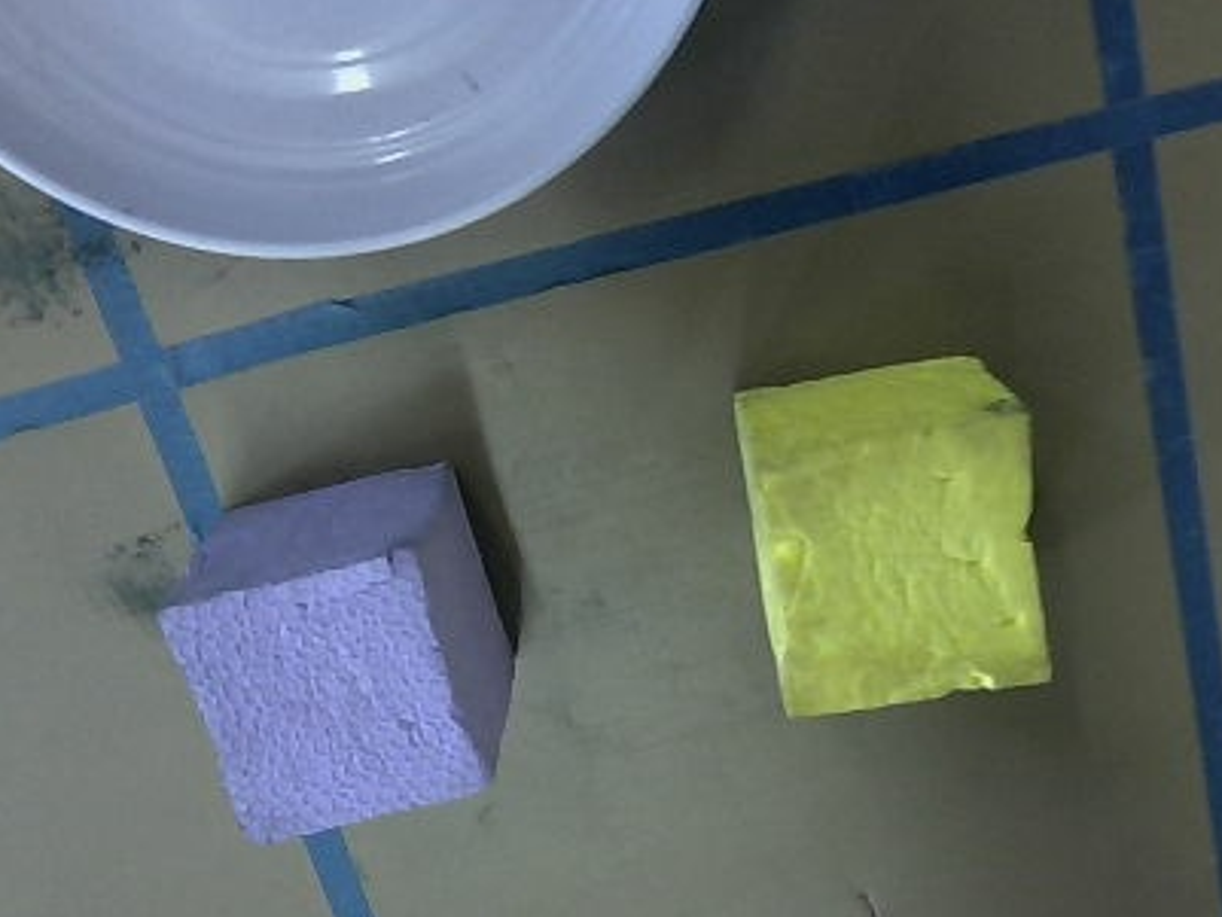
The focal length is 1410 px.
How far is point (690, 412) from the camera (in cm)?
34.7
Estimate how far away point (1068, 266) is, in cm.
34.0
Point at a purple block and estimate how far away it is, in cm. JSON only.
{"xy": [330, 629], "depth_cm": 29.5}
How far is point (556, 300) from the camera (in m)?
0.337
